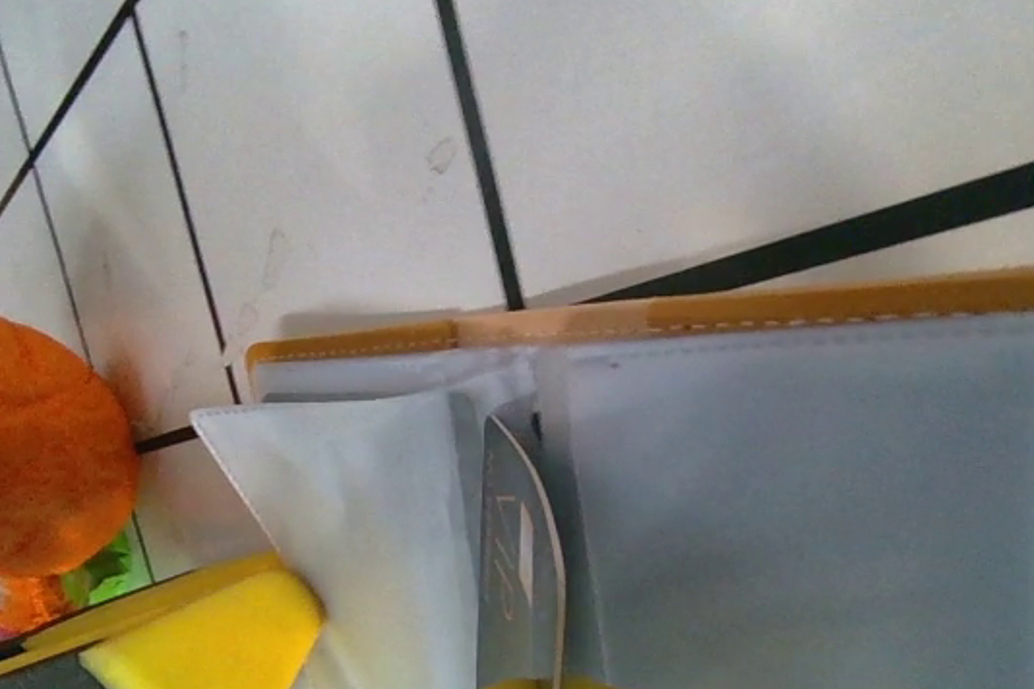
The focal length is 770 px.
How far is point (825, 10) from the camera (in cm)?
7.6
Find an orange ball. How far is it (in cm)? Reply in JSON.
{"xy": [24, 463], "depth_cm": 19.7}
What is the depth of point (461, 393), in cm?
11.5
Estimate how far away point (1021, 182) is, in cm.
6.8
